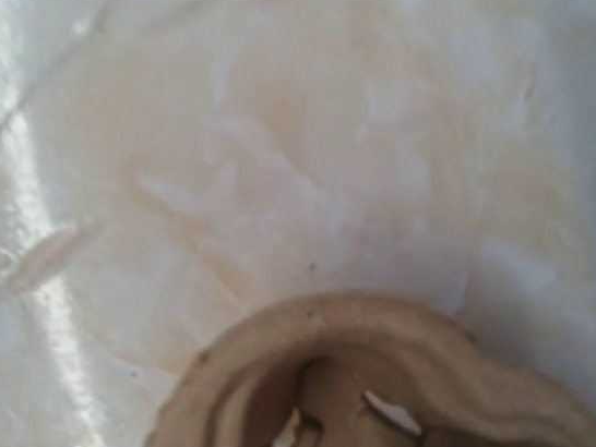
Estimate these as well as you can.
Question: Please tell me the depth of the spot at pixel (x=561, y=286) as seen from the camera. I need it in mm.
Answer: 148 millimeters

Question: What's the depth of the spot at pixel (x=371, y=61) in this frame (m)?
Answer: 0.148 meters

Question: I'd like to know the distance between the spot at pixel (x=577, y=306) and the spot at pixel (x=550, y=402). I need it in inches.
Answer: 2.1 inches

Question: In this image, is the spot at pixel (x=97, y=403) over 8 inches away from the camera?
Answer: No

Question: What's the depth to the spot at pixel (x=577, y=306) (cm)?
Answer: 14.8 centimeters

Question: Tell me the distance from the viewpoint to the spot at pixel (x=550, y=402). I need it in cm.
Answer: 10.3 centimeters

